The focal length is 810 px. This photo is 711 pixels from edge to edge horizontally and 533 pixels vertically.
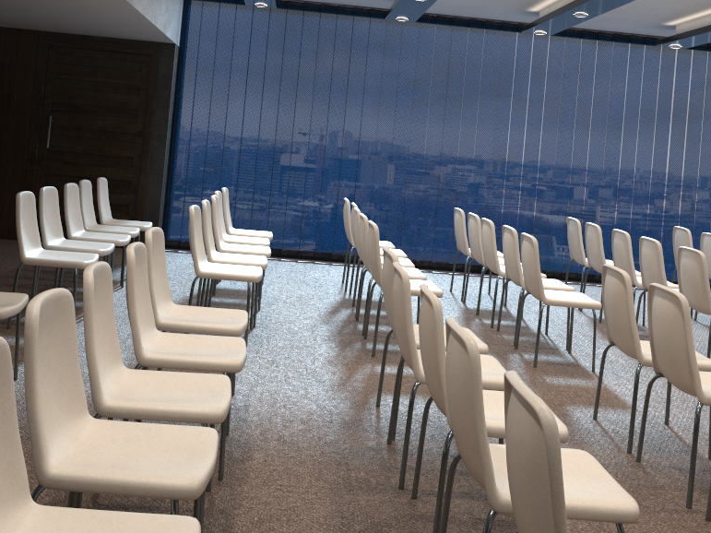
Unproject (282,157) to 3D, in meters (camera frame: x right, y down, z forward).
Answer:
(-0.89, -1.32, 9.75)

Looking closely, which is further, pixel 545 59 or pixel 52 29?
pixel 545 59

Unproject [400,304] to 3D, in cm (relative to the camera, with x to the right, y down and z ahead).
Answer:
(20, 16, 360)

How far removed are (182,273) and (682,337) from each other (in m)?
5.57

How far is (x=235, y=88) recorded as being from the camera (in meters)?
9.58

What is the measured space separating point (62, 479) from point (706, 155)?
9682 millimetres

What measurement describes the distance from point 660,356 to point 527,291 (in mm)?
2373

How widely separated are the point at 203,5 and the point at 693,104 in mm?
6238

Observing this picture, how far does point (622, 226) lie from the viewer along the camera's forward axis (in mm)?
10217

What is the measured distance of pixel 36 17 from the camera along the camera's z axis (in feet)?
26.0

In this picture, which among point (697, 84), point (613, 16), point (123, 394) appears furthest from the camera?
point (697, 84)

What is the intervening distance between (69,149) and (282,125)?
2516mm

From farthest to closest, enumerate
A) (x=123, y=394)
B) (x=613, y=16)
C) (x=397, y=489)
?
1. (x=613, y=16)
2. (x=397, y=489)
3. (x=123, y=394)

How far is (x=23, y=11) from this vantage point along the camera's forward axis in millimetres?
7582

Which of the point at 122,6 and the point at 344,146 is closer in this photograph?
the point at 122,6

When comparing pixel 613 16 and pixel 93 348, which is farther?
pixel 613 16

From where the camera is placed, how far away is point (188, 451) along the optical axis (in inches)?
98.9

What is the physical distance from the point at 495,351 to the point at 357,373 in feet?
4.58

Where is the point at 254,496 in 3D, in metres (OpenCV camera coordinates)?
(-0.40, 0.89, 3.37)

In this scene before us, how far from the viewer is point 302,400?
460 cm

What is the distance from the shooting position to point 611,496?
2.46 metres

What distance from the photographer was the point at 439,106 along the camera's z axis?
9.81m

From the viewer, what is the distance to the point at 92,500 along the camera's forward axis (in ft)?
10.5
